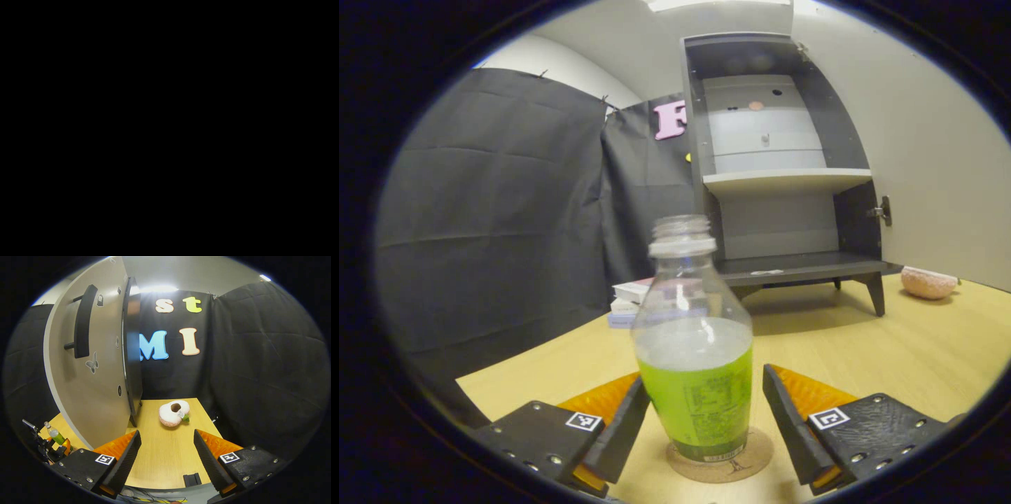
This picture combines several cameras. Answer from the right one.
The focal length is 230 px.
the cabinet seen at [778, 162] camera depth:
24.8 inches
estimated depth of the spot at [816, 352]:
11.3 inches
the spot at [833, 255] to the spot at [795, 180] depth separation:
3.8 inches
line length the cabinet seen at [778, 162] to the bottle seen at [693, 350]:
29.2 inches
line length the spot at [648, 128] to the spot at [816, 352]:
60.6 inches
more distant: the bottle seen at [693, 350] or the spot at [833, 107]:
the spot at [833, 107]
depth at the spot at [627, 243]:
47.1 inches
